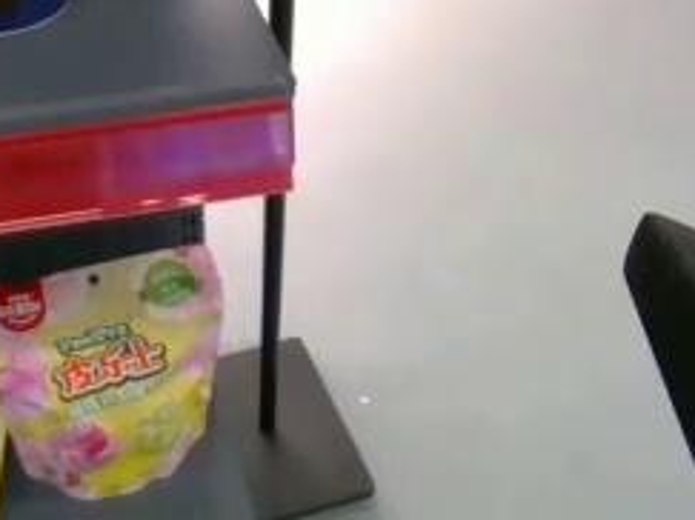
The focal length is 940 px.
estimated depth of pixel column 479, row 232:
1.80 m.
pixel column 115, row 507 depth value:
0.73 m.
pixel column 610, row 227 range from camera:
1.85 m.
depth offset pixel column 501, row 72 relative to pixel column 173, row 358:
1.48 m.
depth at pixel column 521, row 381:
1.57 m.
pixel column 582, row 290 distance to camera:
1.73 m.
